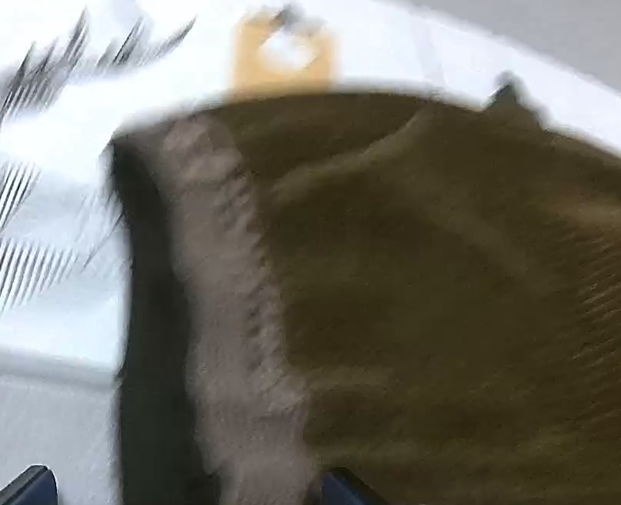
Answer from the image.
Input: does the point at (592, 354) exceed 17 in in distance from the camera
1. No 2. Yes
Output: 1.
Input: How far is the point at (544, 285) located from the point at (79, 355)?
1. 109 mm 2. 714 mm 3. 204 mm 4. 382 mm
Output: 3.
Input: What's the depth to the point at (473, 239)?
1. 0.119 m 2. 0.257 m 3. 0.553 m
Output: 2.
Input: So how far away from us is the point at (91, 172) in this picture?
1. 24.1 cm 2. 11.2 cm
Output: 1.
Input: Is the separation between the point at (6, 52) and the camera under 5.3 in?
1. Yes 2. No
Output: 2.
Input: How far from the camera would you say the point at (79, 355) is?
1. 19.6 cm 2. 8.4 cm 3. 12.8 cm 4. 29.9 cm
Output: 1.
